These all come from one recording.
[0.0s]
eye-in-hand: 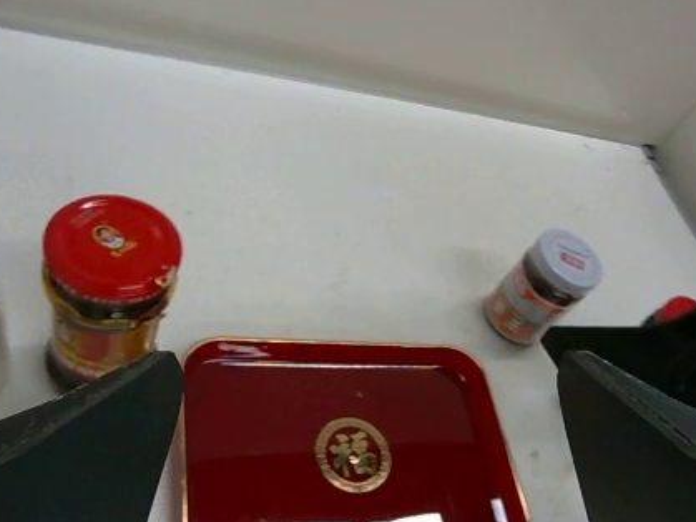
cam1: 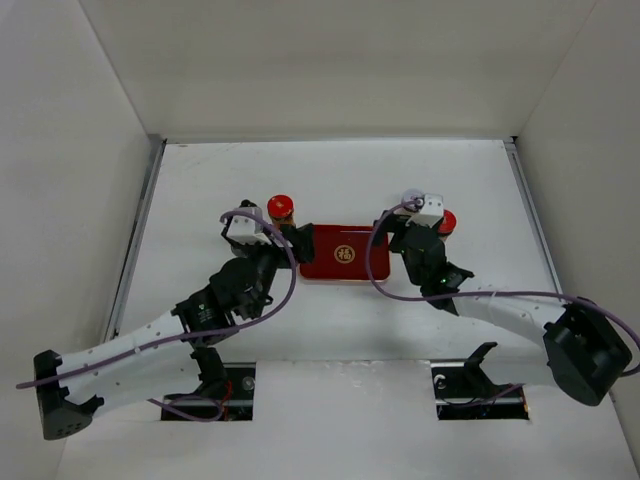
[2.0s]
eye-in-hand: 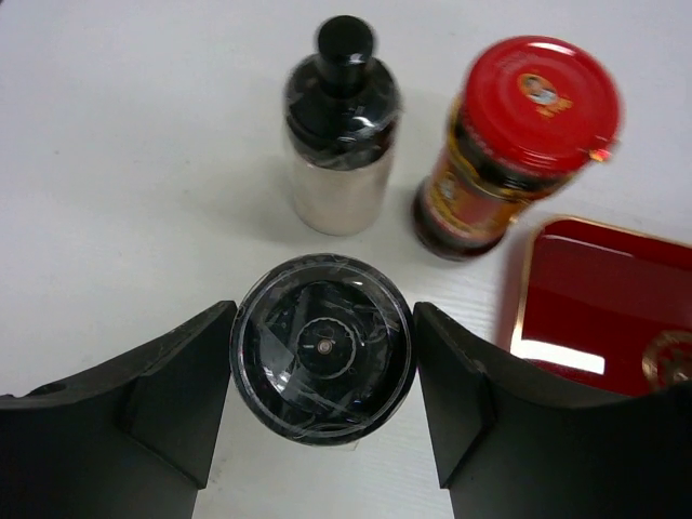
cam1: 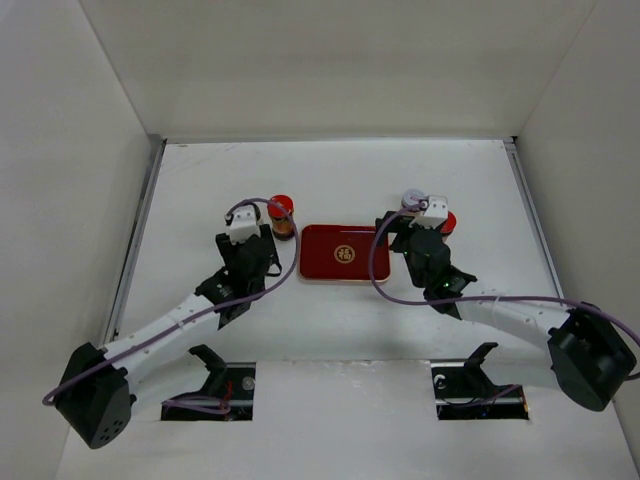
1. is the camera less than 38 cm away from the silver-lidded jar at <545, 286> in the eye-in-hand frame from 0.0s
no
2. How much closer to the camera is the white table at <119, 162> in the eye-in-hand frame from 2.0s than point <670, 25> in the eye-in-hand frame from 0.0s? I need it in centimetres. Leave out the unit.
44.6
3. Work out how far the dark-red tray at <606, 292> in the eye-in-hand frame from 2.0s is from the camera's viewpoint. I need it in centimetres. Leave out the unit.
28.6
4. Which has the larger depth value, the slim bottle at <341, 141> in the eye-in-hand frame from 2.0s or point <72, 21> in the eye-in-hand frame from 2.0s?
point <72, 21> in the eye-in-hand frame from 2.0s
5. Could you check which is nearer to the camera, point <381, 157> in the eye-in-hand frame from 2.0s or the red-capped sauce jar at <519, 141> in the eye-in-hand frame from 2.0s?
red-capped sauce jar at <519, 141> in the eye-in-hand frame from 2.0s
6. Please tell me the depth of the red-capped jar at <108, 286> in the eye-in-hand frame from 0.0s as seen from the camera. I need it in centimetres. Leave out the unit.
31.7
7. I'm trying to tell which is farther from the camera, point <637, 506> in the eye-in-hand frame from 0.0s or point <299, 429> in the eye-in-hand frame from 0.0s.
point <299, 429> in the eye-in-hand frame from 0.0s
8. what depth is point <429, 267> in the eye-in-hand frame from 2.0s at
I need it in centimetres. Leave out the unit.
29.2
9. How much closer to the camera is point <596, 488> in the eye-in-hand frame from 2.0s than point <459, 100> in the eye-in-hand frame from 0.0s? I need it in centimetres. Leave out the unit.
74.1
